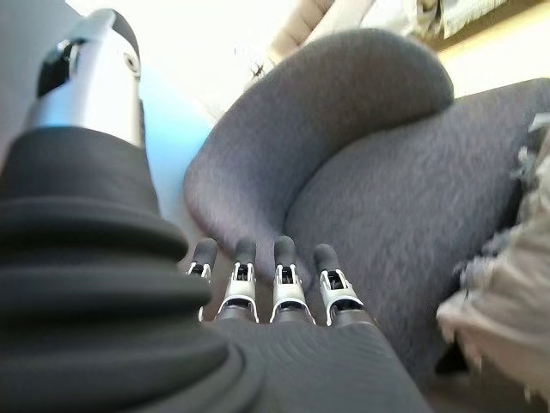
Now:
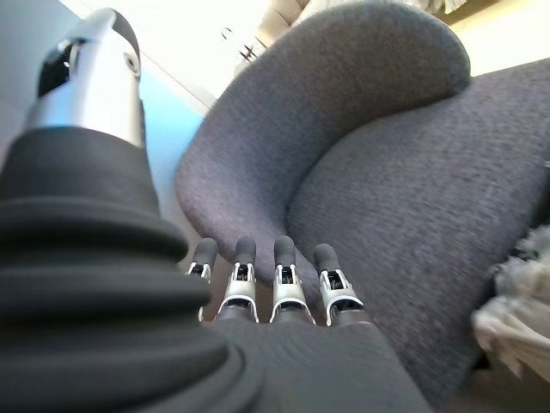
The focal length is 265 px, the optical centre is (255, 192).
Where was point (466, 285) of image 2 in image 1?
[431, 279]
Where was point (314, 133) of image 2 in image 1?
[314, 145]
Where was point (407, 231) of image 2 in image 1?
[386, 232]
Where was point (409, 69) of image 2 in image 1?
[397, 89]
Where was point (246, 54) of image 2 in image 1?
[256, 71]
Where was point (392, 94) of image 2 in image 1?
[383, 111]
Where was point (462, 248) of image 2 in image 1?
[430, 247]
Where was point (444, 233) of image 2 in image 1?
[416, 234]
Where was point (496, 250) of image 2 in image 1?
[460, 249]
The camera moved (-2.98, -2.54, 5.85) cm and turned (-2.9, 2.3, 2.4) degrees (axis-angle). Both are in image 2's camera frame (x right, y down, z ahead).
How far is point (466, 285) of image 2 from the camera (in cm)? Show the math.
Same point in image 1: (431, 279)
Lens distortion: too large to triangulate
Estimated depth ≈ 36.4 cm
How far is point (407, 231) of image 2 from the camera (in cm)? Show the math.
Same point in image 1: (386, 232)
Lens distortion: small
With the camera's turn undone = (386, 232) rotated by (2.9, -2.3, -2.4) degrees = (374, 213)
Shift in x = 374 - 407 = -33 px
Pixels from centre = 374 - 255 = 119 px
Depth = (focal length × move right - pixels from centre × move ahead) / shift = (265 × (-2.98) - 119 × 5.85) / (-33) = (-789.7 - 696.15) / (-33) = -1485.85 / (-33) = 45.0 cm
